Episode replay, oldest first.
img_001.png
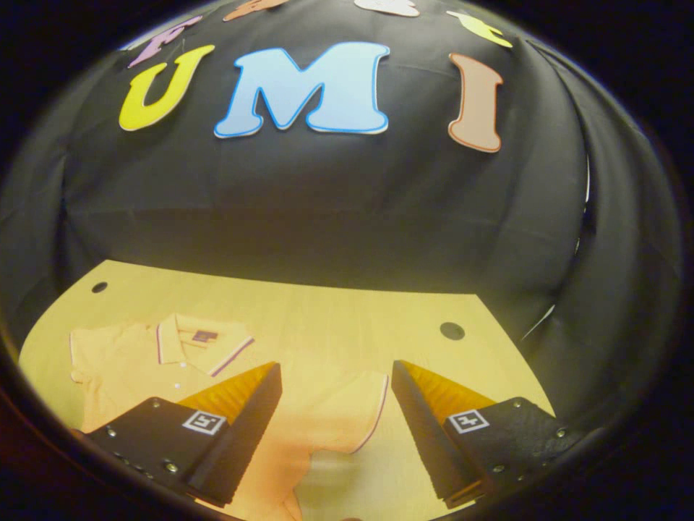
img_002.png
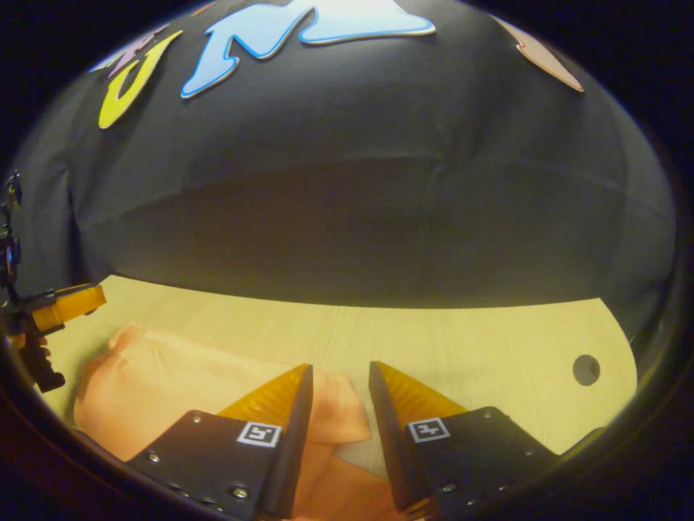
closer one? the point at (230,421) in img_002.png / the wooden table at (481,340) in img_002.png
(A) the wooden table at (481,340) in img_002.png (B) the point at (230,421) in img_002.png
B
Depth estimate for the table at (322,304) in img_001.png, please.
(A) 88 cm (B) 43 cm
B
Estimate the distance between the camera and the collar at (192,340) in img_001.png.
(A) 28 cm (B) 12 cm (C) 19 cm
A
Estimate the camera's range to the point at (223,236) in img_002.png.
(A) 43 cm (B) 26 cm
B
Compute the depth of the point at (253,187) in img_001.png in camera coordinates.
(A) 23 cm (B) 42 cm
B
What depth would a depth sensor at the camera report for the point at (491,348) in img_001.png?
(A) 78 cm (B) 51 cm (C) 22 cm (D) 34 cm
D
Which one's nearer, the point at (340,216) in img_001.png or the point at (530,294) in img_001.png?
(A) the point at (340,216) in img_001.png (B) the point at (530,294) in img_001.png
A
